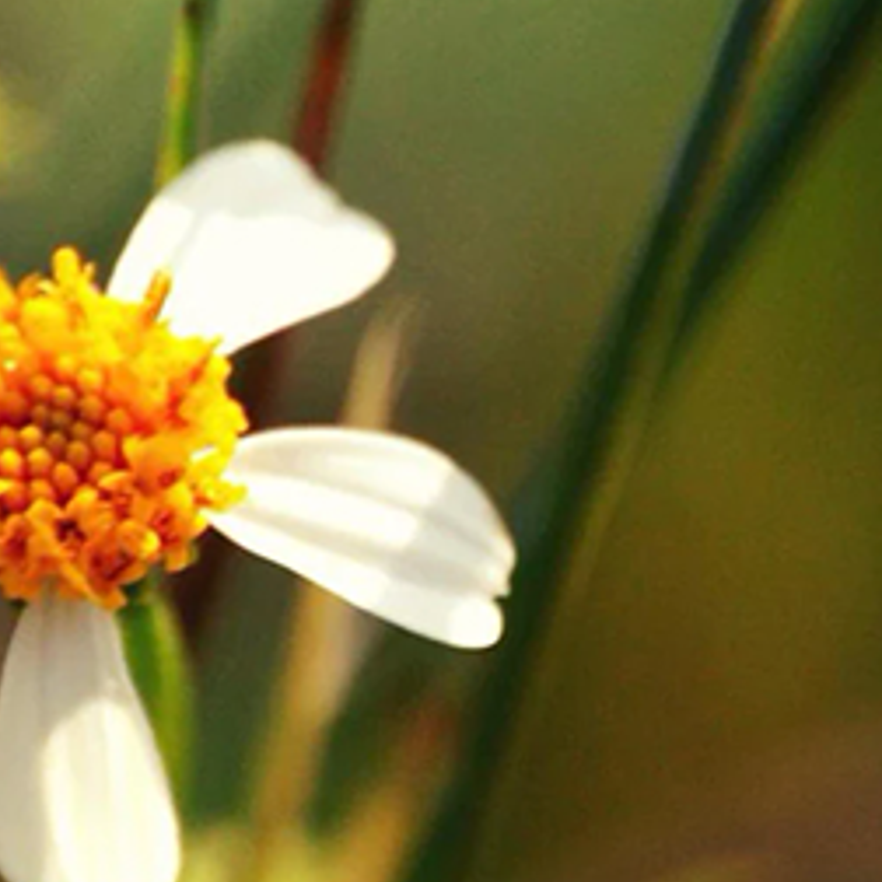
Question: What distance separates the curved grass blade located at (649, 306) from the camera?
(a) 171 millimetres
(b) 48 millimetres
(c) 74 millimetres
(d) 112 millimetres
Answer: (d) 112 millimetres

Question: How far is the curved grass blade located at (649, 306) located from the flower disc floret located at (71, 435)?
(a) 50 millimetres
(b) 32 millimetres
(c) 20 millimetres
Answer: (c) 20 millimetres

